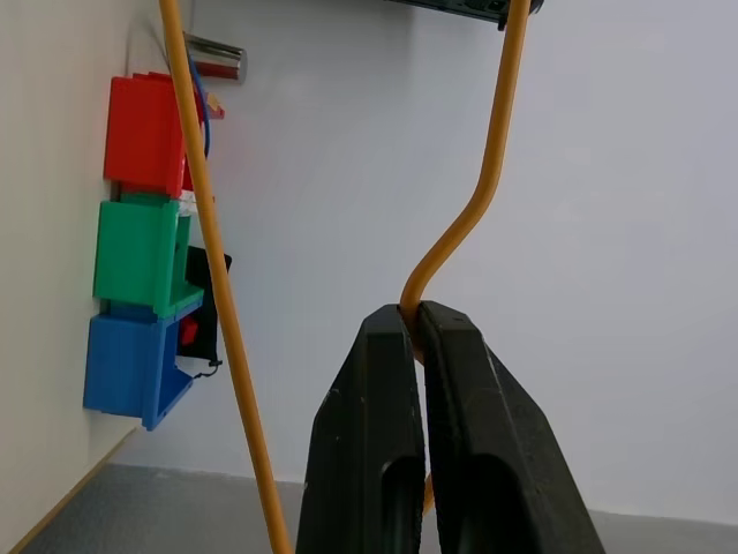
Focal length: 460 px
[request] Which one's further back, point column 322, row 444 or point column 22, row 22?
[reply] point column 22, row 22
[request] Not the pixel distance, the real one: how far is point column 22, row 22 from point column 72, row 104? Roughly is fine.
[reply] approx. 0.08 metres
[request] Tell me how far into the scene point column 700, row 335 sits, measured from the camera. Roughly is fine.
[reply] approx. 0.77 metres
[request] Depth ordering question: point column 72, row 104 in front of point column 662, row 390 relative to the camera? (Y/N)
[reply] Y
[request] Give me the depth of point column 476, row 401. Roughly is fine.
[reply] approx. 0.06 metres
[request] In this picture, how far from the camera is point column 332, row 411? Roughly is fine.
[reply] approx. 0.07 metres
